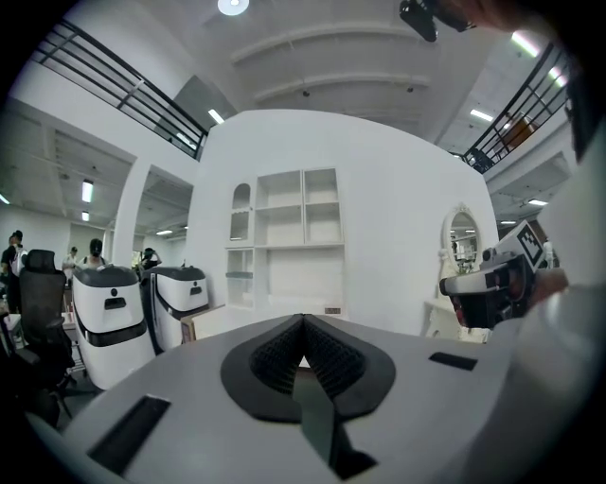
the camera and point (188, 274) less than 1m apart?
no
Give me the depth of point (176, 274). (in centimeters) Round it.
approx. 108cm
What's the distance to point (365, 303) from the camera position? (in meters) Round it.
approx. 1.11m
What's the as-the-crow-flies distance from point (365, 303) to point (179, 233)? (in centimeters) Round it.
approx. 523cm
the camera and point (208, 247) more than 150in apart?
no
